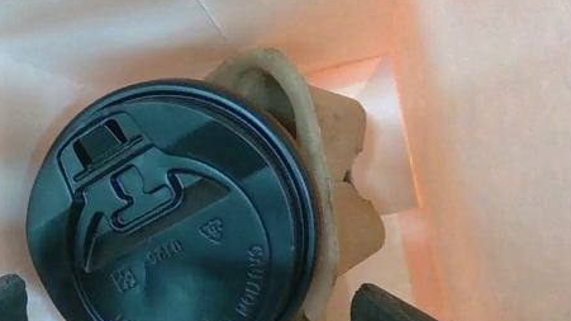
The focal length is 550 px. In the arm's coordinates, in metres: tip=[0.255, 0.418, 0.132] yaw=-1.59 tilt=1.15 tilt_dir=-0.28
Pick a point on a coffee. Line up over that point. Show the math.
Coffee: at (176, 227)
Spot straight below the gripper: (175, 293)
Gap right in the image ≈ -0.001 m
Gap up in the image ≈ 0.018 m
Image right, in the arm's axes = (cos(yaw), sin(yaw)) = (cos(-1.59), sin(-1.59)) = (-0.019, -1.000)
Image up, in the arm's axes = (-sin(yaw), cos(yaw)) = (1.000, -0.019)
Move = gap right × image right + gap up × image up = -0.001 × (-0.019, -1.000) + 0.018 × (1.000, -0.019) = (0.018, 0.001) m
New position = tip + move = (0.255, 0.418) + (0.018, 0.001) = (0.273, 0.419) m
Length of the move = √(0.018² + 0.001²) = 0.018 m
Lined up before moving (within 0.02 m)? 0.018 < 0.02, so yes
